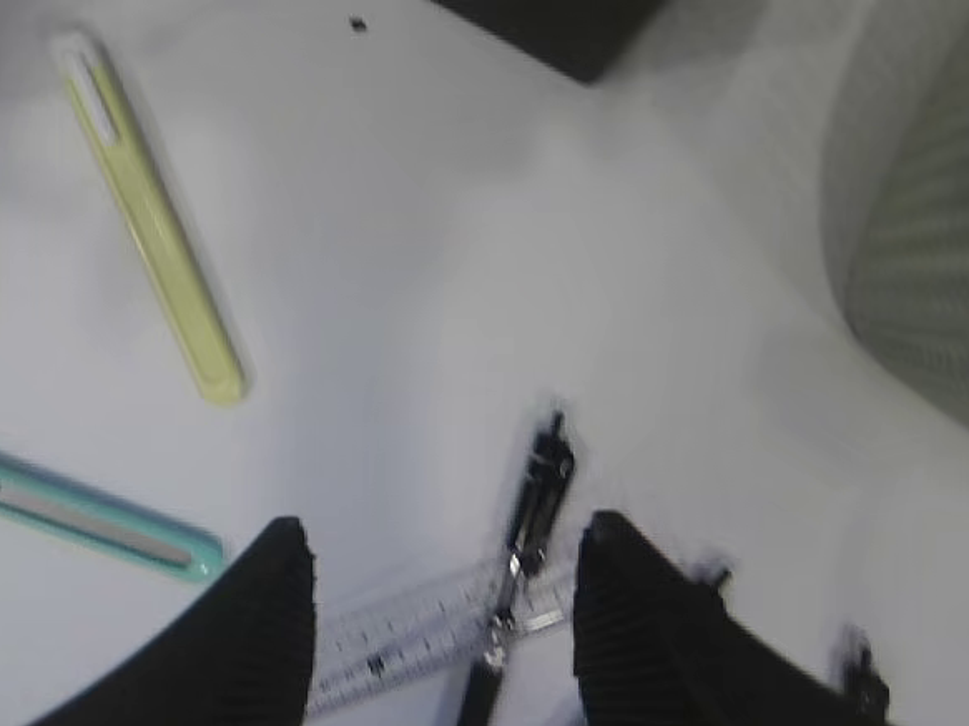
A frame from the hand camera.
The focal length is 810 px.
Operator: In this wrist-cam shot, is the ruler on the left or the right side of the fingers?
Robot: left
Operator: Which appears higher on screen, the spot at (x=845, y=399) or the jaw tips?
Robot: the spot at (x=845, y=399)
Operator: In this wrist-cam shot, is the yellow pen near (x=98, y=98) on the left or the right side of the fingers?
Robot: left
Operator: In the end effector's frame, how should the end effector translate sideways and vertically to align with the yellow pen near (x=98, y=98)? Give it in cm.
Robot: left 10.9cm, up 4.2cm
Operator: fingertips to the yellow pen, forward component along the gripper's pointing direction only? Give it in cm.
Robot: about 18.7cm
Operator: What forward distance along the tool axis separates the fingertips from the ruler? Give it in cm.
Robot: about 12.9cm
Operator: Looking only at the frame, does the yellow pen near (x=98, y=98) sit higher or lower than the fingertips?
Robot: higher
